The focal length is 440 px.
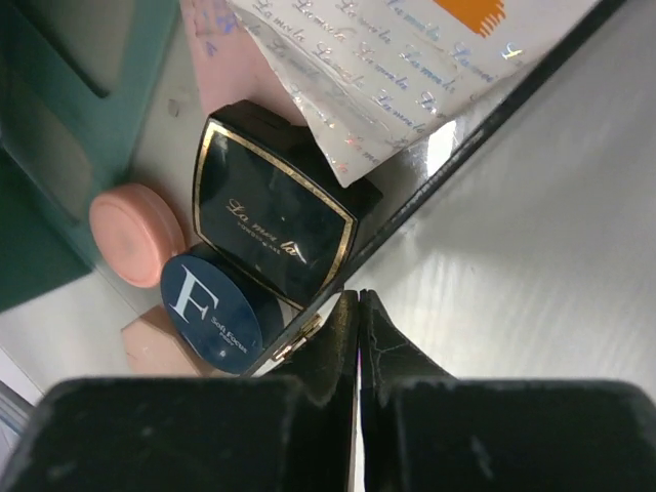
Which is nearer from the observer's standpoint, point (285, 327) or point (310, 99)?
point (310, 99)

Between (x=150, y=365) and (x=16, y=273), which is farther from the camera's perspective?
(x=16, y=273)

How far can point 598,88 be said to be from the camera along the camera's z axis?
112 mm

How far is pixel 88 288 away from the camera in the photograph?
33.6 centimetres

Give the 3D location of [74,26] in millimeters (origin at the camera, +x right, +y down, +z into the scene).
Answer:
(-120, -104, 219)

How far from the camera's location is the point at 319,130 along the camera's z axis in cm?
12.4

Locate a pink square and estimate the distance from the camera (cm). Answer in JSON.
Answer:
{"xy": [221, 62], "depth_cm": 16.0}

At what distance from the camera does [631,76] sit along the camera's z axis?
107mm

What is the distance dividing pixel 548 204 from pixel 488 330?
0.05 metres

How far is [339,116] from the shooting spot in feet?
0.40

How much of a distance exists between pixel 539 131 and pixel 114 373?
1.207 feet

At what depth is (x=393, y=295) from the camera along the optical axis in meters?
0.18

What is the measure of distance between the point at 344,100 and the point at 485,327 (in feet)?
0.32

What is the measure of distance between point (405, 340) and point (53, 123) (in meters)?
0.26

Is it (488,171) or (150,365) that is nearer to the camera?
(488,171)

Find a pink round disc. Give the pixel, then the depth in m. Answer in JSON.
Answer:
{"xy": [138, 234], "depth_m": 0.228}

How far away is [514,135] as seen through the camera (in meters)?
0.13

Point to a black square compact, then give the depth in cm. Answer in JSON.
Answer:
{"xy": [273, 215], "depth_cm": 15.4}

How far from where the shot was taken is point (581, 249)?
130mm

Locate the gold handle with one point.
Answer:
(302,336)

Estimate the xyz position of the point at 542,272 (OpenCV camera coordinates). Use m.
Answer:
(0.070, 0.009, 0.139)

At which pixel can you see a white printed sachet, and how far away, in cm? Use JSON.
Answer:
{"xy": [392, 62], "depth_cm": 11.2}
